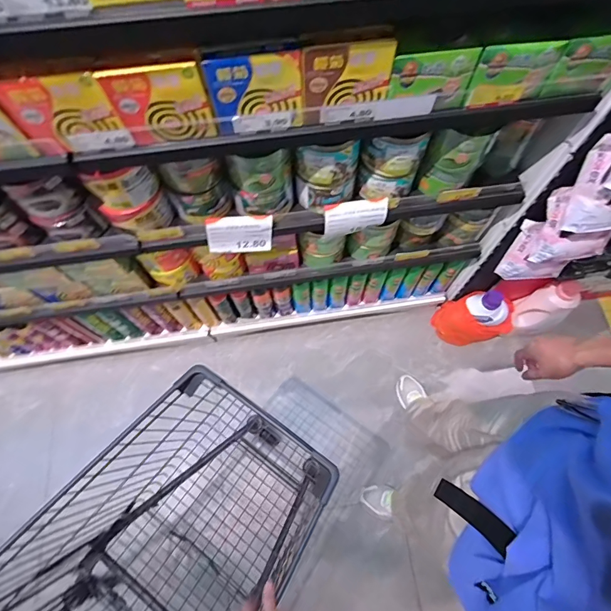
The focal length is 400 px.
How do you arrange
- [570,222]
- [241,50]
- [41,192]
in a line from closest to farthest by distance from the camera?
[241,50], [41,192], [570,222]

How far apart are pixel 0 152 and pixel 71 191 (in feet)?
0.517

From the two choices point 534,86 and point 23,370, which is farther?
point 23,370

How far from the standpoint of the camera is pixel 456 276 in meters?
1.410

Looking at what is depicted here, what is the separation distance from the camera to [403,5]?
20.18 inches

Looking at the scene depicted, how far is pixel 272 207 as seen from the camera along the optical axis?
35.31 inches

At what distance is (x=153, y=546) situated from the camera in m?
1.024

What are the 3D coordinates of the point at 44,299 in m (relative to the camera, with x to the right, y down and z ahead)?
(-0.709, -0.017, 1.125)

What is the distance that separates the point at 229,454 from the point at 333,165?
75.0 cm

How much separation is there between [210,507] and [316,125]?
916mm

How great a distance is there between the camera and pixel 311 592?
1351 mm

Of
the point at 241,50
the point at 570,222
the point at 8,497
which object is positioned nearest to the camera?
the point at 241,50

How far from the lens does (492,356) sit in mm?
1604

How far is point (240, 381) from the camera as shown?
1.628m

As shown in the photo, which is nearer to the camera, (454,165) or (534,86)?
(534,86)

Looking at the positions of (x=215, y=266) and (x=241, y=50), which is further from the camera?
(x=215, y=266)

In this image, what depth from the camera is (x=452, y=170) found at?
84.3 centimetres

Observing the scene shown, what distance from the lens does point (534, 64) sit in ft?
2.025

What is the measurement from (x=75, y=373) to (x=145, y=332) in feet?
1.250

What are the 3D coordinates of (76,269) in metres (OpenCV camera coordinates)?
(-0.547, -0.087, 0.990)

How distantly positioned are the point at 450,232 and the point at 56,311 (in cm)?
116.2

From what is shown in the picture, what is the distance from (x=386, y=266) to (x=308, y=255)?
9.76 inches

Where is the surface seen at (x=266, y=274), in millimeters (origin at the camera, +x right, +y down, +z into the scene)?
(-113, -91, 1173)
